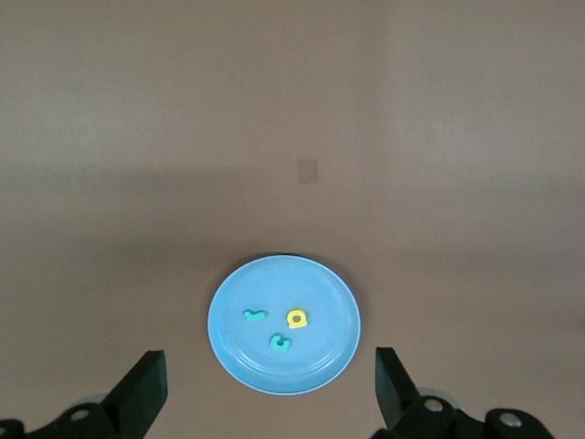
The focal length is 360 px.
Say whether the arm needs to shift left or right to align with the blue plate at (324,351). For alignment with the blue plate at (324,351), the direction of travel is right.
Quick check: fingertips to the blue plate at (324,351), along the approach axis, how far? The approach-axis offset between the TCP and the blue plate at (324,351) is 30.5 cm.
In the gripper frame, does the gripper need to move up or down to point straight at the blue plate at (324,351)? To aim directly at the blue plate at (324,351), the end effector must shift, in its own frame, down.
